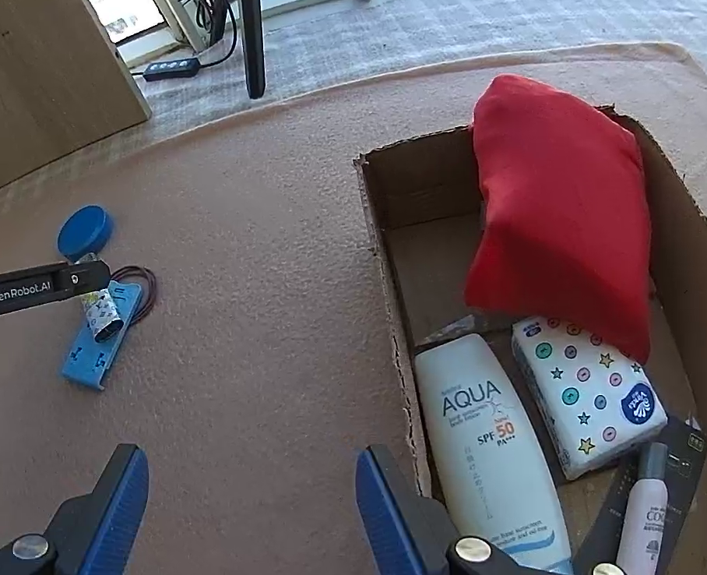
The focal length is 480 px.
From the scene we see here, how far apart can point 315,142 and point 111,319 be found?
0.632ft

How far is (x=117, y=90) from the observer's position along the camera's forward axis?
386 millimetres

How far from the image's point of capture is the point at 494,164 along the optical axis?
0.205 metres

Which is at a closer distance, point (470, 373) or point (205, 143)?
point (470, 373)

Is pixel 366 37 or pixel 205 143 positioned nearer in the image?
pixel 205 143

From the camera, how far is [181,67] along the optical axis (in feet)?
1.440

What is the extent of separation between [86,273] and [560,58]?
1.329 feet

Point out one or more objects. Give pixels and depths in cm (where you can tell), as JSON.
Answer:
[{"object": "red pouch", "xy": [560, 212], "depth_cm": 18.9}, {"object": "small pale tube", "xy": [649, 516]}, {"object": "spotted tissue pack", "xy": [587, 391], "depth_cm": 19.4}, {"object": "white sunscreen bottle", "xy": [490, 453], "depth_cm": 18.8}]

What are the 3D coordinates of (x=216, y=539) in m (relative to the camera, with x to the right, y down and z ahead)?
(-0.066, 0.130, 0.217)

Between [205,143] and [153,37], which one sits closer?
[205,143]

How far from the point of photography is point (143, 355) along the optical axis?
281 millimetres

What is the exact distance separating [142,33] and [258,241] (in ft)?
1.225

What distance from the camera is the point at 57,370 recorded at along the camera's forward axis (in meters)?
0.287

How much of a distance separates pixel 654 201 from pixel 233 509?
11.11 inches

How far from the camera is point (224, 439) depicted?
0.804ft

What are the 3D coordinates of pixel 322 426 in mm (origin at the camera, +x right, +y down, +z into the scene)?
(-15, 71, 241)

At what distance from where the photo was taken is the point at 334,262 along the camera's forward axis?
29.2 cm

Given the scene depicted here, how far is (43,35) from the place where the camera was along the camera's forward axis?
0.324m
